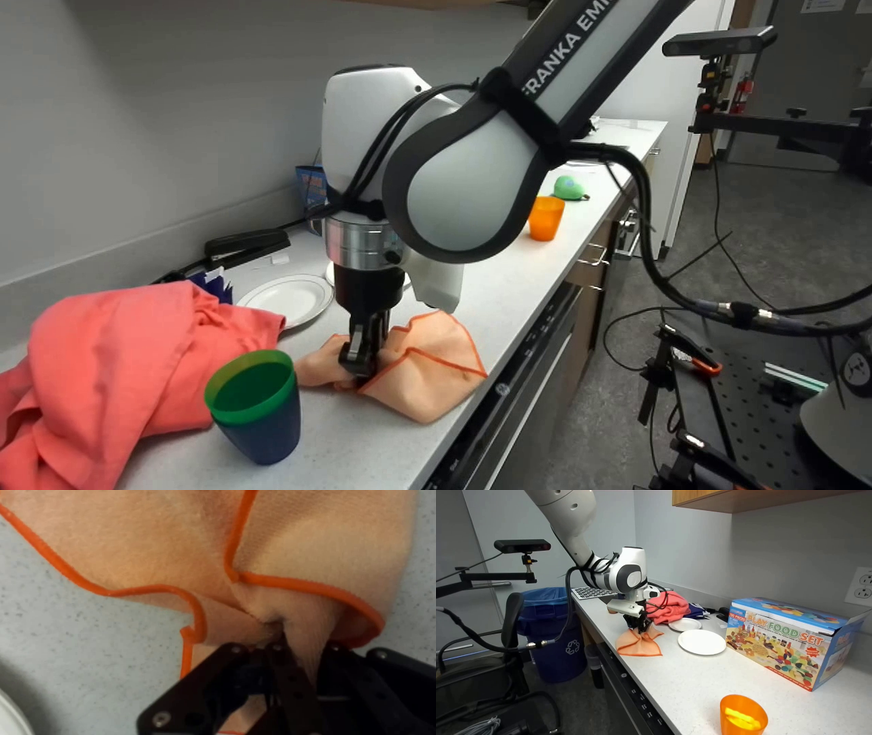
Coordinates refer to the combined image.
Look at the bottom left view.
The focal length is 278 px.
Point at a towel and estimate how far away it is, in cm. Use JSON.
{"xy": [150, 547], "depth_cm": 14.1}
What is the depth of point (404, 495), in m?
0.133
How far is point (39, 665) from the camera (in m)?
0.173
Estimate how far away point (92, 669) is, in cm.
17.7
